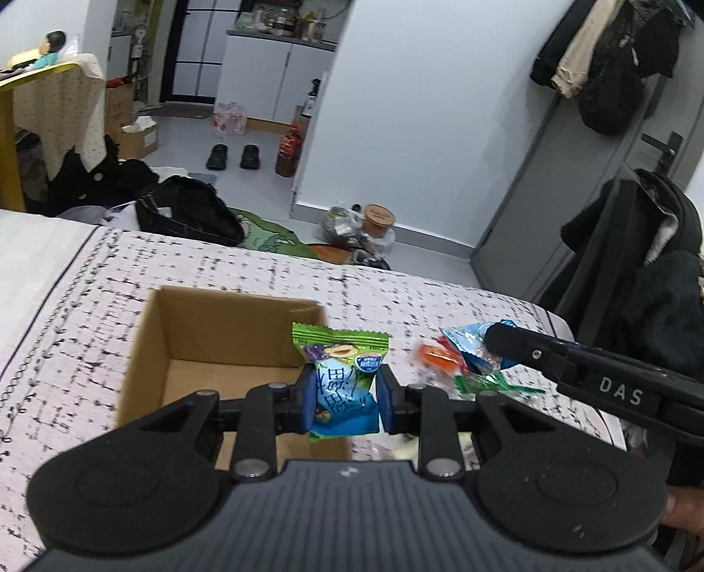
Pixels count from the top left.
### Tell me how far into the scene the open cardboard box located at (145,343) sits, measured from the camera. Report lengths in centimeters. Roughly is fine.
22

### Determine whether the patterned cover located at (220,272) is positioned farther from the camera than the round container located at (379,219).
No

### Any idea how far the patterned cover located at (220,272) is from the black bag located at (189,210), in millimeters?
683

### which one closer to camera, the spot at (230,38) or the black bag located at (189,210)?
black bag located at (189,210)

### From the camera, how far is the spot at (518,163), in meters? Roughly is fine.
1.27

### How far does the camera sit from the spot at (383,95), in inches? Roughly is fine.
43

